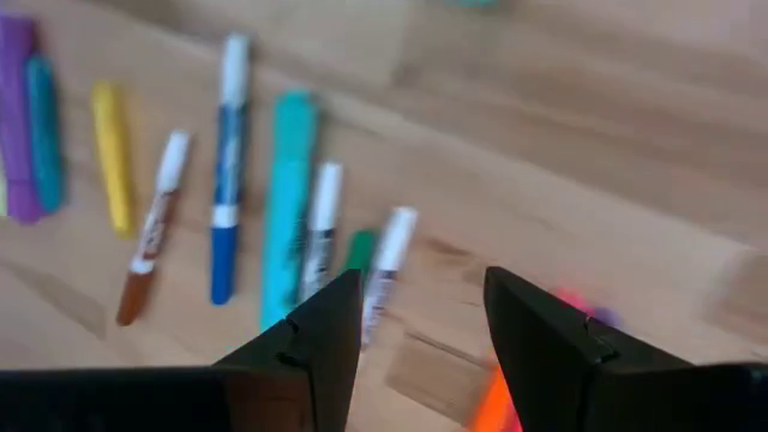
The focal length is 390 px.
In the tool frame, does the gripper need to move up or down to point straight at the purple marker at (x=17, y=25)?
In the gripper's own frame, the vertical direction toward the purple marker at (x=17, y=25) is up.
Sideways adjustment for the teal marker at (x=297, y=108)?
In the left-right direction, the teal marker at (x=297, y=108) is displaced from the claw by 5.0 cm left.
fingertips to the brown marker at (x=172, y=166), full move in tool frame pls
For the jaws to reach the brown marker at (x=172, y=166), they need to travel 12.2 cm left, 1.1 cm up and 9.7 cm forward.
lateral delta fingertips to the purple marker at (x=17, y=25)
The TCP must translate sideways to align with the purple marker at (x=17, y=25), by 20.4 cm left.
